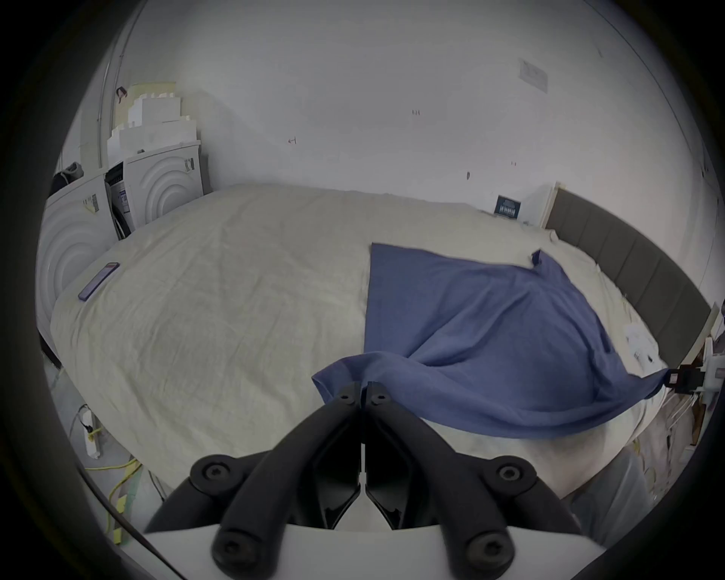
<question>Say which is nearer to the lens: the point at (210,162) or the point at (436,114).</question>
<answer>the point at (436,114)</answer>
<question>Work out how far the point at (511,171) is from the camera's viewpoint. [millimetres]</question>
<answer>916 mm</answer>
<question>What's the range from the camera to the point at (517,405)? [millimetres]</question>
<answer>204 mm</answer>
